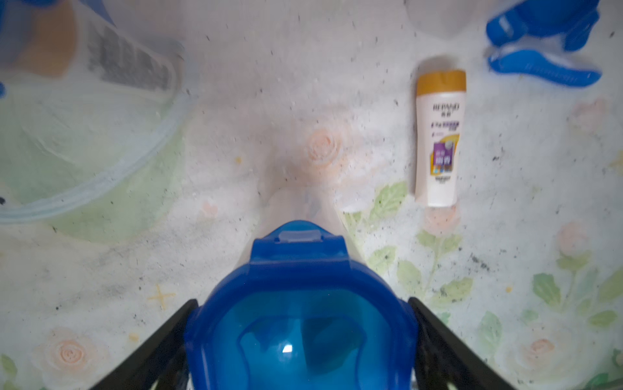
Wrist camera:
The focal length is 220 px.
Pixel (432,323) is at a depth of 6.8 cm.
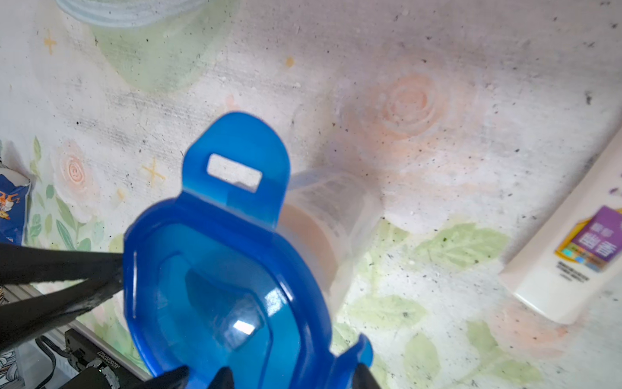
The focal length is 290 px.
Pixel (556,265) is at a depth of 15.9 cm.
